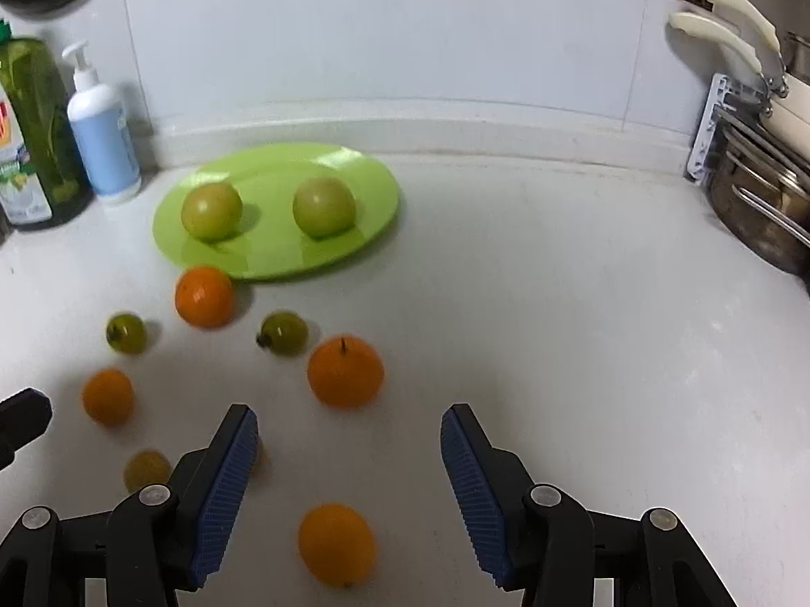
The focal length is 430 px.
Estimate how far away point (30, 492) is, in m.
0.186
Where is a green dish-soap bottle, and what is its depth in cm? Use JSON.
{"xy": [15, 96], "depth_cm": 28.6}
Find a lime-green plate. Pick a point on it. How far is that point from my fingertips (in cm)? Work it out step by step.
Where the fingertips would meet: at (351, 416), depth ≈ 12.9 cm
Lime-green plate: at (268, 245), depth ≈ 33.7 cm
Ahead = object depth − fingertip depth = 33.7 − 12.9 = 20.8 cm
Right of the fingertips ≈ -6.6 cm
Down from the fingertips ≈ -7.9 cm
Total distance = √(ahead² + right² + down²) = √(20.8² + (-6.6)² + (-7.9)²) = 23.2 cm
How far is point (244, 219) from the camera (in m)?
0.368
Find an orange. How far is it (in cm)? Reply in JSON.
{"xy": [337, 548], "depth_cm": 15.3}
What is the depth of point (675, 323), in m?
0.265
